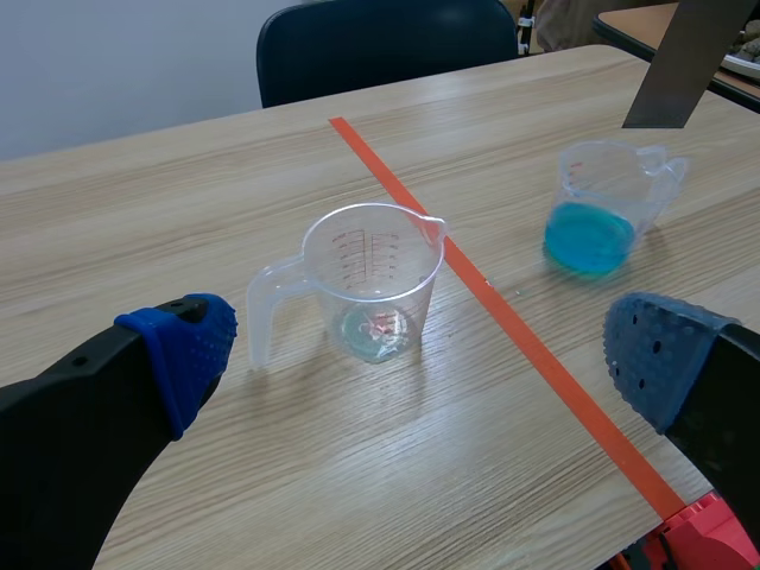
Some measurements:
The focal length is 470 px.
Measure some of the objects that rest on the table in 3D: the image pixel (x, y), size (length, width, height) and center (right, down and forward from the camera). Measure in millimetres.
clear plastic measuring cup: [372, 268]; [134, 86, 89]; [-25, 3, 346] mm

